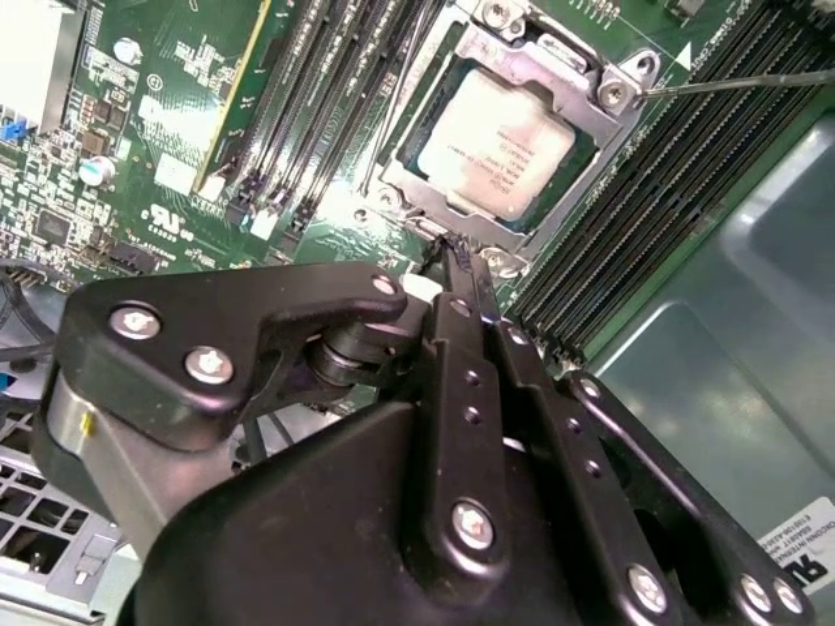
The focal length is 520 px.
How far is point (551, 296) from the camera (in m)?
0.21
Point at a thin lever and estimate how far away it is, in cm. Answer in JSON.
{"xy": [688, 90], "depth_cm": 15.2}
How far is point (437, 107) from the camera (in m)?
0.17
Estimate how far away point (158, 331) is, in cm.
7.4
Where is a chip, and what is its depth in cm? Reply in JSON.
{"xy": [493, 150], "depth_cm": 17.9}
